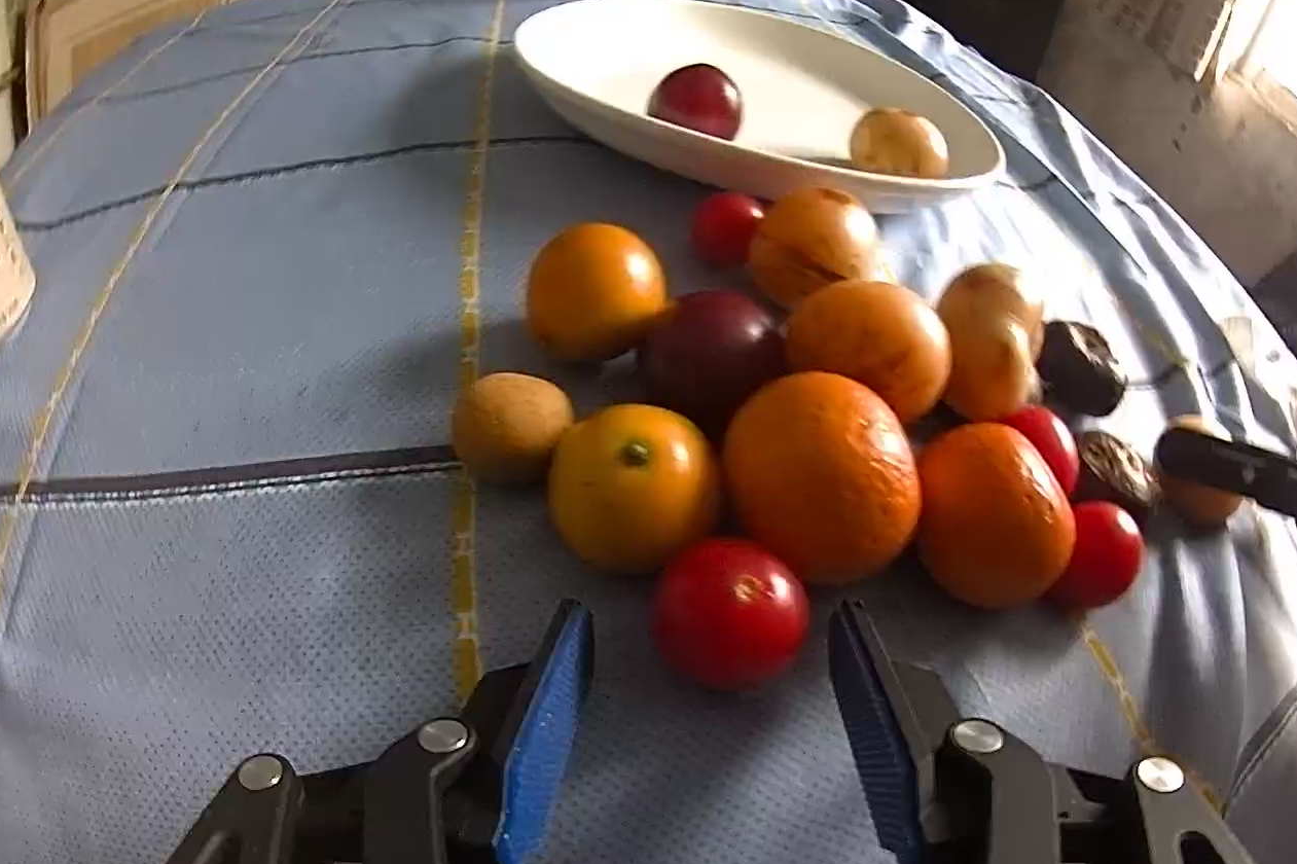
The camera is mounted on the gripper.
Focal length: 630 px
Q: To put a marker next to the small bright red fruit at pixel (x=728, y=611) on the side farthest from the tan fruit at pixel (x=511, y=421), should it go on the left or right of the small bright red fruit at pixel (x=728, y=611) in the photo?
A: right
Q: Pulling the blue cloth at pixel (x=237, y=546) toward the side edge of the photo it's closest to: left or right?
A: left
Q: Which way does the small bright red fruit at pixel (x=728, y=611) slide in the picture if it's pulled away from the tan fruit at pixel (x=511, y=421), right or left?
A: right
